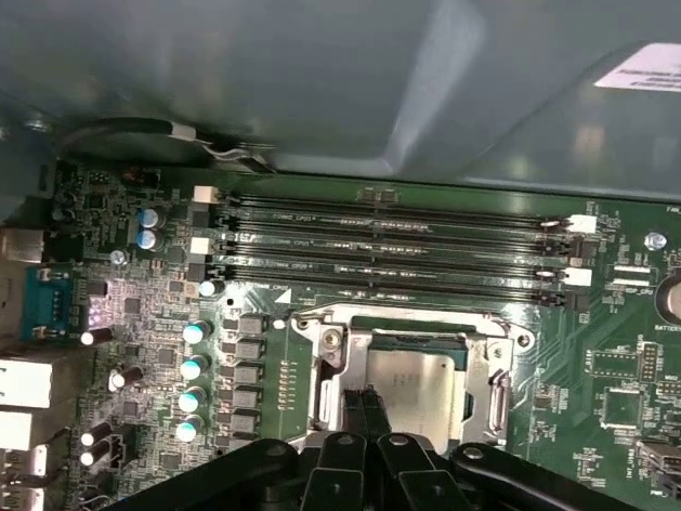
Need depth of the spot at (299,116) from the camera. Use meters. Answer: 0.127 meters
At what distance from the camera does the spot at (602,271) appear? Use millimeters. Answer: 184 millimeters
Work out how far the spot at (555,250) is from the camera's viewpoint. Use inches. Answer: 6.9 inches
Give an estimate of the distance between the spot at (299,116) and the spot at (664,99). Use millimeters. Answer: 88 millimeters
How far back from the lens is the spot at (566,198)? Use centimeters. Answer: 18.3 centimeters
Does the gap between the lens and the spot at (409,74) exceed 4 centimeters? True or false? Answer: True
